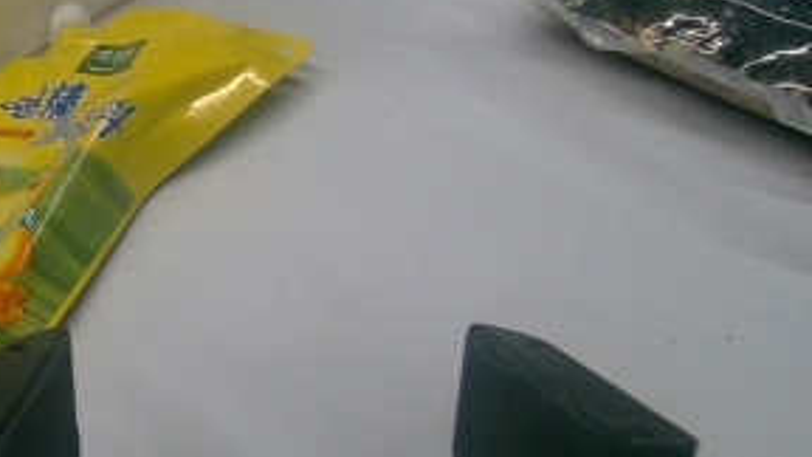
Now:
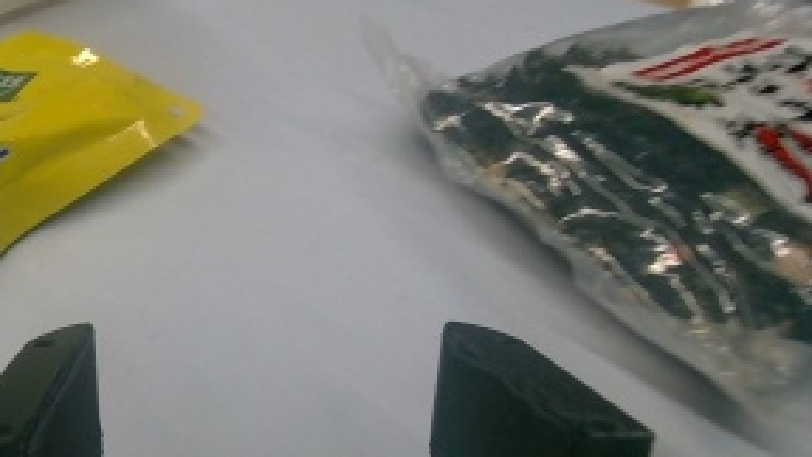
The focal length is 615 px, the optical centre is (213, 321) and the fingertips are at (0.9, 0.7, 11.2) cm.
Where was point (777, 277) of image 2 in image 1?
out of view
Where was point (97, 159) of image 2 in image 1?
[215, 107]
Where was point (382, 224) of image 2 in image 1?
[520, 117]
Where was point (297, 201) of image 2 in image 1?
[423, 113]
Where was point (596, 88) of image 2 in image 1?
out of view
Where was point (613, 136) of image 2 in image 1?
out of view
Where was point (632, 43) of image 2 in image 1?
out of view
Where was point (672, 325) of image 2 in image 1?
out of view
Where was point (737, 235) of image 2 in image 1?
out of view
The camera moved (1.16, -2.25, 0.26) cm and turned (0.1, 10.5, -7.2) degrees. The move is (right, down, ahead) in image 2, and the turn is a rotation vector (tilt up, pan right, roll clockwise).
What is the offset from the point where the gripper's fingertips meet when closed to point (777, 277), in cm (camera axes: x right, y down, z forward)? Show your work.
Same point in image 1: out of view, so can't triangulate
Estimated depth ≈ 16.8 cm
Right of the camera ≈ 15.6 cm
Down from the camera ≈ -1.2 cm
From the fingertips = (right, down, depth) - fingertips = (15.6, -1.2, 16.8) - (0.9, 0.7, 11.2) = (14.7, -1.9, 5.6) cm
Between the fingers? no
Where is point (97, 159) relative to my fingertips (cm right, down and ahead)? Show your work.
Same point in image 1: (215, 107)
Lens distortion: small
Without the rotation = (215, 107) rotated by (-0.1, -10.5, 7.2) degrees = (129, 100)
Parallax in y = 100 - 159 = -59 px
Pixels from centre = 100 - 321 = -221 px
Depth = (focal length * move down - pixels from centre * move ahead) / parallax = (615 * (-2.25) - (-221) * 0.26) / (-59) = (-1383.75 - (-57.46)) / (-59) = -1326.29 / (-59) = 22.5 cm
Right of the camera = (x - centre x) * depth / focal length = (97 - 213) * 22.5 / 615 = -4.2 cm
Down from the camera = (y - centre y) * depth / focal length = (159 - 321) * 22.5 / 615 = -5.9 cm
From the fingertips = (right, down, depth) - fingertips = (-4.2, -5.9, 22.5) - (0.9, 0.7, 11.2) = (-5.1, -6.6, 11.3) cm
Between the fingers? no
